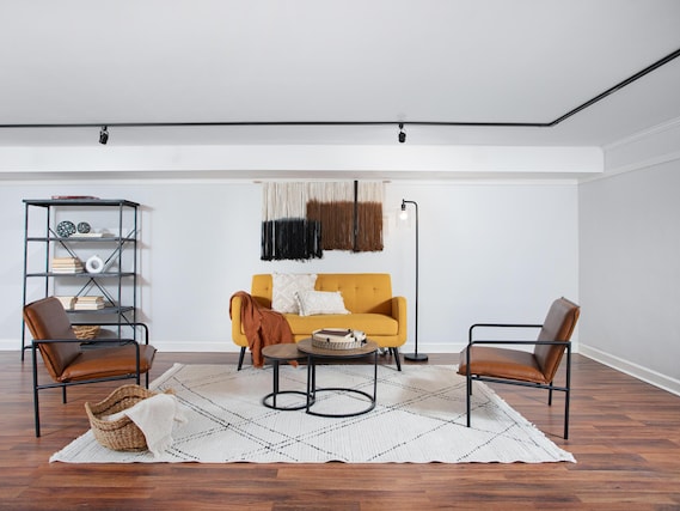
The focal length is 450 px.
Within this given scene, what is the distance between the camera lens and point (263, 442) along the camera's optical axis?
107 inches

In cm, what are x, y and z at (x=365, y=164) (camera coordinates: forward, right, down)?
(476, 26, -96)

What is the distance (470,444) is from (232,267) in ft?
11.5

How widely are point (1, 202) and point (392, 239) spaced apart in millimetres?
4714

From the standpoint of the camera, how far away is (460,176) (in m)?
5.19

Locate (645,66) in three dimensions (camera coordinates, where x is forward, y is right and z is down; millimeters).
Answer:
(2810, 1859, -1149)

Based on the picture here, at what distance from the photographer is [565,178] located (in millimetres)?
5365

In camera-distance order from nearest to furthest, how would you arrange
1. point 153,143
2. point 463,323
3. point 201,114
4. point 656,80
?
point 656,80
point 201,114
point 153,143
point 463,323

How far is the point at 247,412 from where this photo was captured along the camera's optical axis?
10.6 ft

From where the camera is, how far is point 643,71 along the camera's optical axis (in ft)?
9.40

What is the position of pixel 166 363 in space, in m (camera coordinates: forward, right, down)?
(4.71, -1.83, 1.14)

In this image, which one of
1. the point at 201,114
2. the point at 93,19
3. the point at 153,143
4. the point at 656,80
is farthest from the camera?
the point at 153,143

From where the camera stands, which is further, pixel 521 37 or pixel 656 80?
pixel 656 80

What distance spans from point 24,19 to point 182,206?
10.6 feet

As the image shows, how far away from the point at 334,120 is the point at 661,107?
2543mm

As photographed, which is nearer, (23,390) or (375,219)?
(23,390)

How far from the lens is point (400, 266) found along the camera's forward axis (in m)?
5.46

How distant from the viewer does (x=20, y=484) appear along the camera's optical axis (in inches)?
86.8

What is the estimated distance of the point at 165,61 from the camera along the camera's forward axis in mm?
2698

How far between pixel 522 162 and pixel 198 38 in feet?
12.0

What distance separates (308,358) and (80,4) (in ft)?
7.98

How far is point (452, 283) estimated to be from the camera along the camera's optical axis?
545 cm
